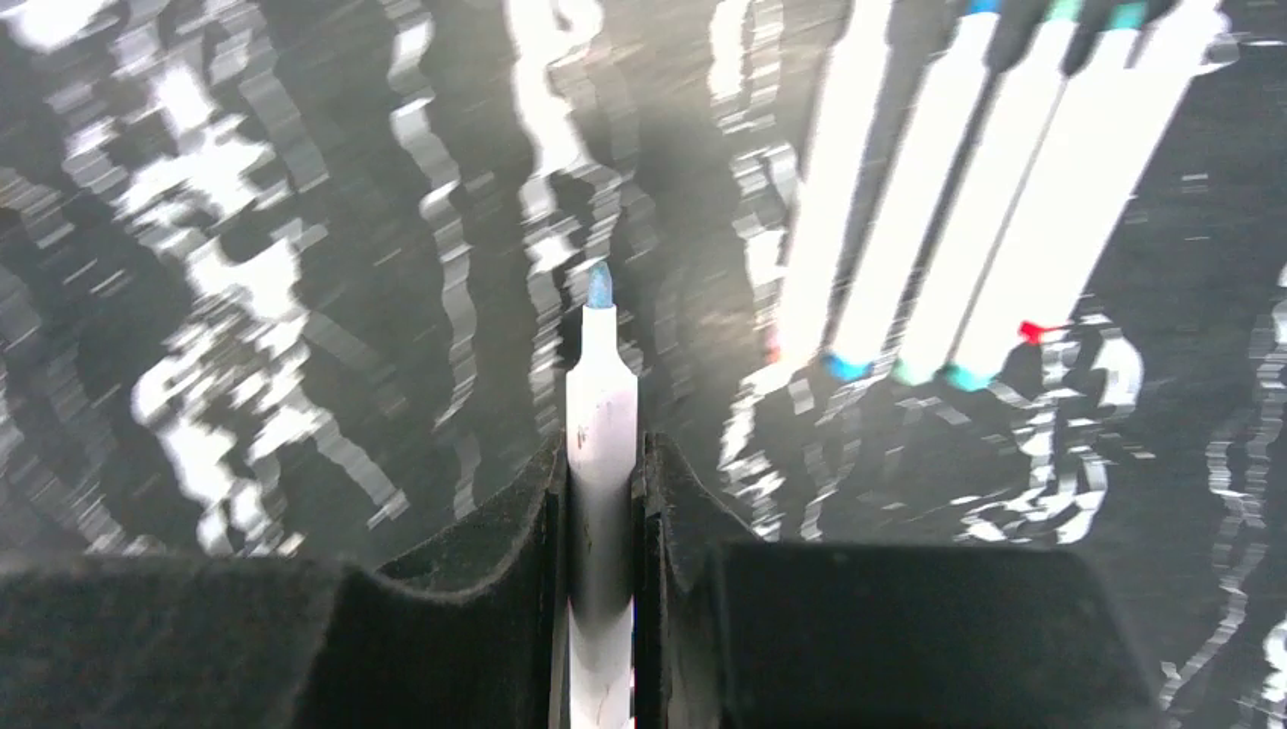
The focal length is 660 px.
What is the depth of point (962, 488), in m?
0.23
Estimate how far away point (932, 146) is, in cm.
18.9
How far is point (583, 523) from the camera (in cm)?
12.3
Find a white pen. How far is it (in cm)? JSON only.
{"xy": [953, 79], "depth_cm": 18.4}
